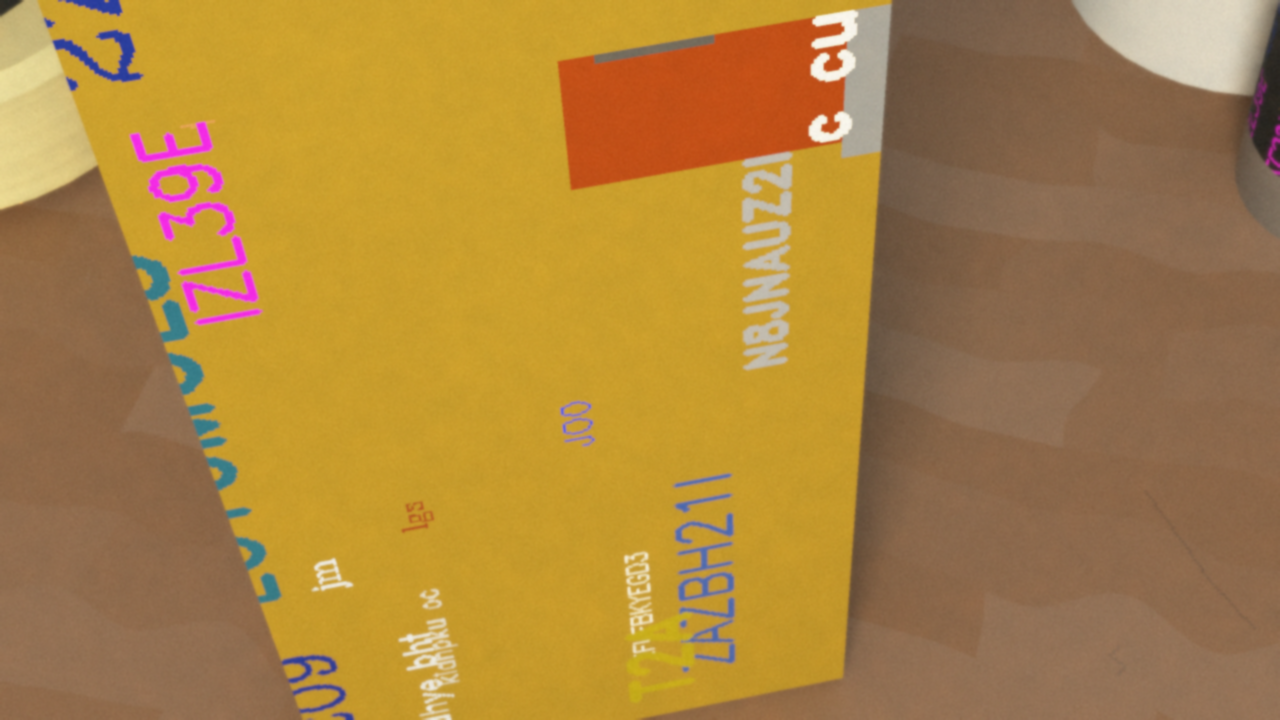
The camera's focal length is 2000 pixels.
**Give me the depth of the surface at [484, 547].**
29.1 centimetres

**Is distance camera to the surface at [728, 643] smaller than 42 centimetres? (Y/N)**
Y

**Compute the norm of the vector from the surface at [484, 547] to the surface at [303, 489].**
3.2 centimetres

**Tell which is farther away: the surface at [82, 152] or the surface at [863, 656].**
the surface at [82, 152]

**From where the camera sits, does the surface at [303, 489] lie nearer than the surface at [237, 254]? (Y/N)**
N

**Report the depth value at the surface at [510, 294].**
24.9 centimetres

